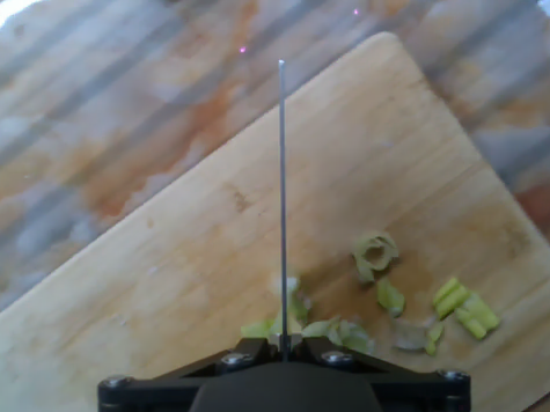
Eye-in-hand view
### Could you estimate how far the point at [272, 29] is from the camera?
32.1 cm

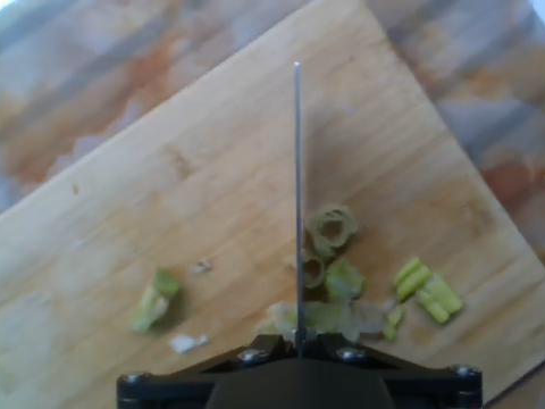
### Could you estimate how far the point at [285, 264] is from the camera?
27.5 cm

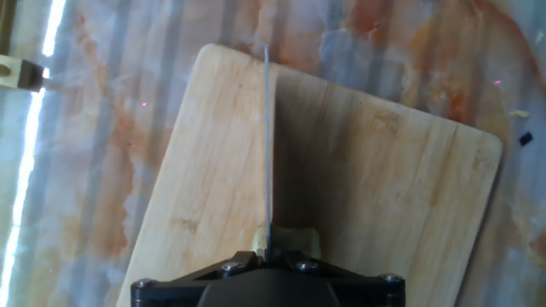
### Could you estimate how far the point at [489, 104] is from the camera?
30.5 cm

